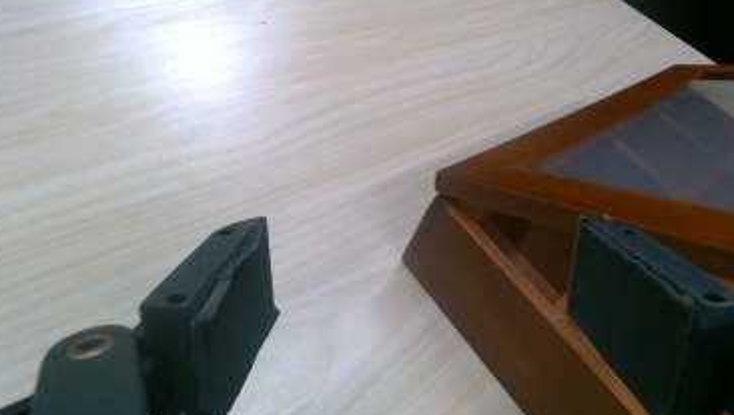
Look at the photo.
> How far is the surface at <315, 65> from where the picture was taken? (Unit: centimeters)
30.9
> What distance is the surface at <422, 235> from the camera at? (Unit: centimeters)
20.5
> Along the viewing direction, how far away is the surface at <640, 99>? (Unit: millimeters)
267
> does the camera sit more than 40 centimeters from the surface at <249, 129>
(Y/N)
N.
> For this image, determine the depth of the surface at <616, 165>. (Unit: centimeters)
18.5
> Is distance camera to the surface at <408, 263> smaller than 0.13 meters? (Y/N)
N.
